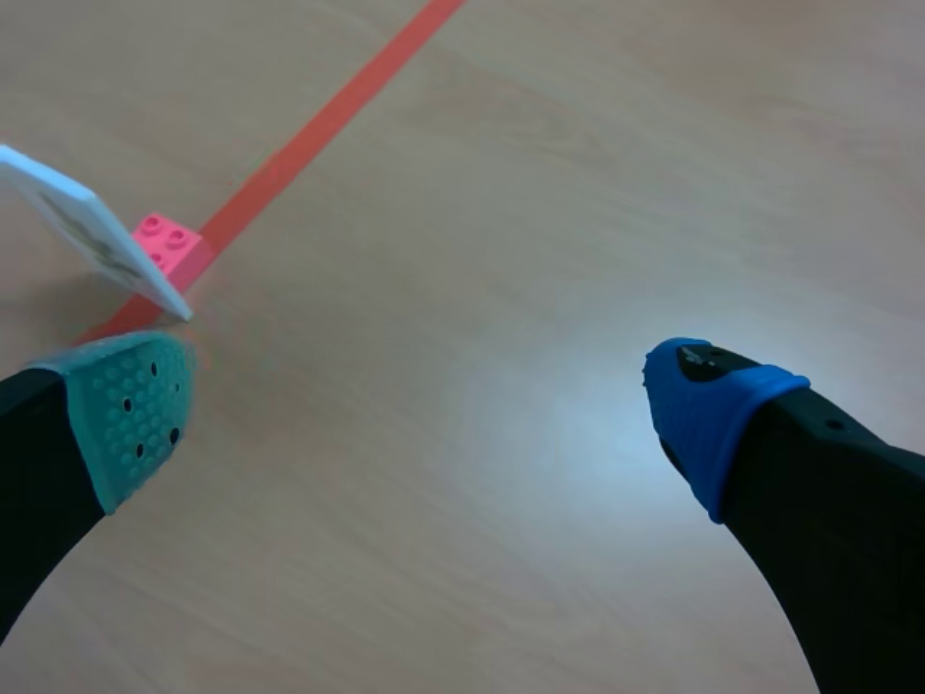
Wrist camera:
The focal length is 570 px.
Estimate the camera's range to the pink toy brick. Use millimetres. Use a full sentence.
The pink toy brick has a depth from the camera of 285 mm.
